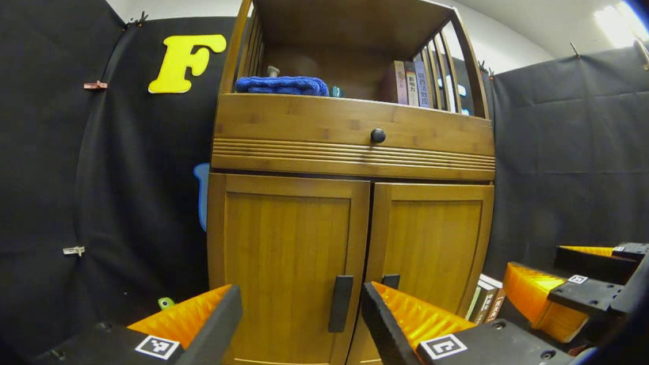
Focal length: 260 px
Which is farther out, pixel <402, 19> or pixel <244, 149>?
(A) pixel <244, 149> (B) pixel <402, 19>

(B)

Not the pixel distance, the real one: how far is pixel <208, 41> from pixel <245, 1>?
(A) 0.237 m (B) 0.500 m

(B)

How far back from pixel <245, 1> is pixel <208, 41> along the optical axis?
(A) 0.219 m (B) 0.373 m

(B)

closer to camera: pixel <309, 192> or pixel <196, 231>?
(A) pixel <309, 192> (B) pixel <196, 231>

(A)

how far apart pixel <196, 231> and pixel <402, 19>
(A) 2.159 m (B) 1.079 m (C) 4.322 m (D) 0.539 m

(B)

Distance of pixel <334, 92> from the lens?
(A) 0.398 m (B) 0.813 m

(B)

Calculate the distance from pixel <309, 192> to pixel <244, 149>.
(A) 0.041 m (B) 0.062 m (C) 0.140 m (D) 0.093 m

(C)

